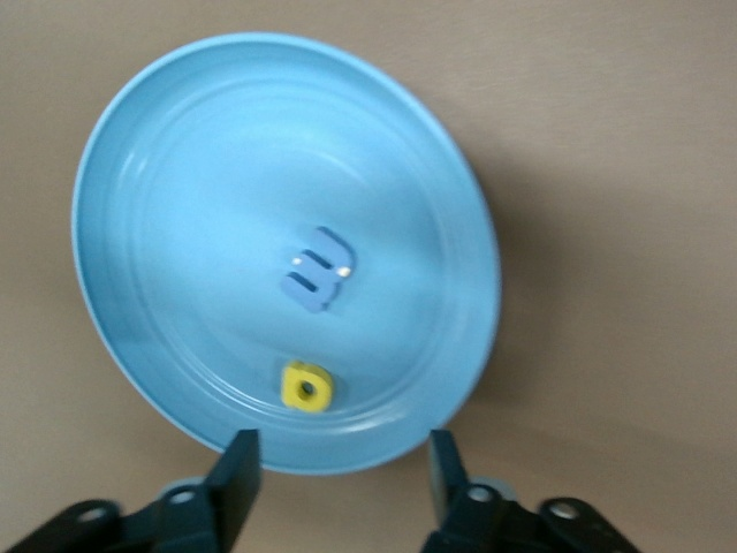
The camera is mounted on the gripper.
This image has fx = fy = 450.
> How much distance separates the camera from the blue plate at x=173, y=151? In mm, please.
approximately 197 mm
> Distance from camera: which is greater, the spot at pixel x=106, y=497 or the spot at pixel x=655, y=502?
the spot at pixel x=106, y=497
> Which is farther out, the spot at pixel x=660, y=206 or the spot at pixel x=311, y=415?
the spot at pixel x=311, y=415
